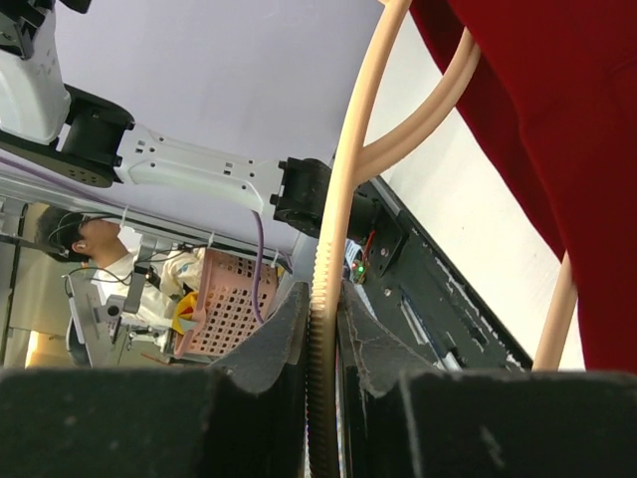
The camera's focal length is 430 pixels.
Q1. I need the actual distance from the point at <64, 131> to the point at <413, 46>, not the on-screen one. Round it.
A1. about 50cm

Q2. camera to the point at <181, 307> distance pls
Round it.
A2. about 96cm

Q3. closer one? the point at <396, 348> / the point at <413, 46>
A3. the point at <396, 348>

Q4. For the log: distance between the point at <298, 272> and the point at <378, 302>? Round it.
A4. about 37cm

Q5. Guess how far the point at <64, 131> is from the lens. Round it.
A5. about 49cm

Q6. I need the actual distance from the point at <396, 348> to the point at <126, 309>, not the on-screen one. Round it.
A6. about 98cm

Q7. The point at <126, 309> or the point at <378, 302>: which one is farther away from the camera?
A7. the point at <126, 309>

